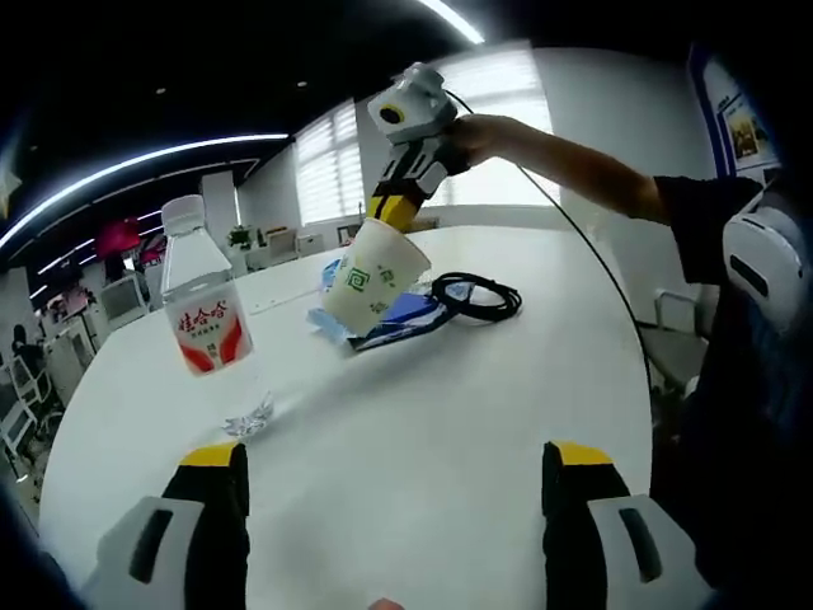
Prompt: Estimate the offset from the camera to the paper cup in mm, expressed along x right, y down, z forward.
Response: (-14, -43, 198)

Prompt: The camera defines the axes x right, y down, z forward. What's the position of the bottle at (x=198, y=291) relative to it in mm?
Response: (-120, -18, 126)

